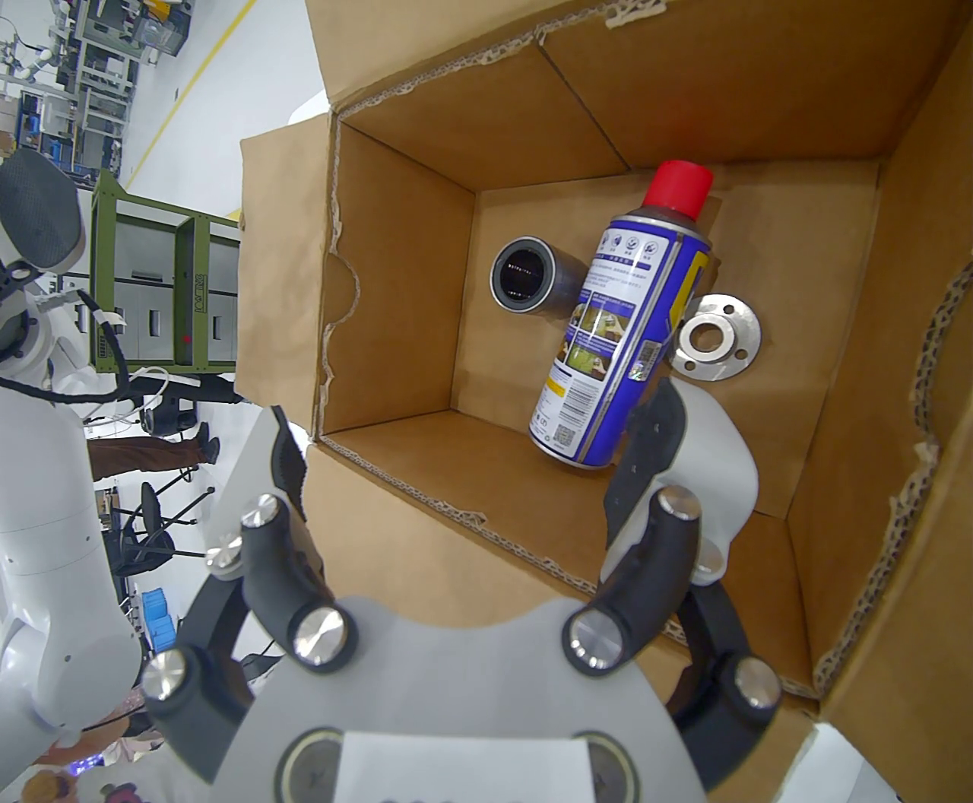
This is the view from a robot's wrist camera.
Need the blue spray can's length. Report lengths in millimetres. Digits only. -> 198
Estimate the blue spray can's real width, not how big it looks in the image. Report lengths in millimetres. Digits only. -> 62
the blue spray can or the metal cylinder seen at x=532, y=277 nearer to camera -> blue spray can
